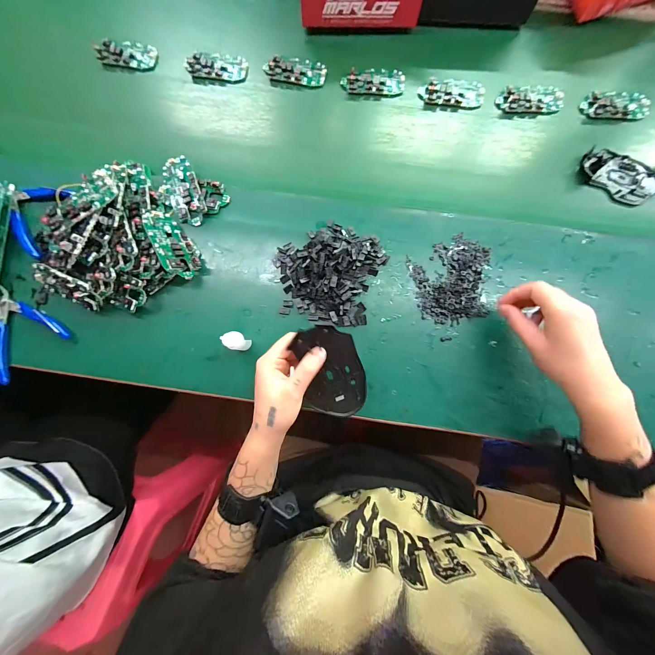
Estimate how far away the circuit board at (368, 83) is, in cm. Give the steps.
Edge pixels: (339, 82), (405, 84)
True span ≈ 10.3 cm
Span in pixels = √((405 − 339)² + (84 − 82)²) = 66 px
Focal length ≈ 280 px
Depth = focal length × true span ÷ span in pixels = 280 × 10.3 ÷ 66 = 43.7 cm
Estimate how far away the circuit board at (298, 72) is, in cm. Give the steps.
Edge pixels: (263, 66), (326, 77)
True span ≈ 10.2 cm
Span in pixels = √((326 − 263)² + (77 − 66)²) = 64 px
Depth = focal length × true span ÷ span in pixels = 280 × 10.2 ÷ 64 = 44.6 cm
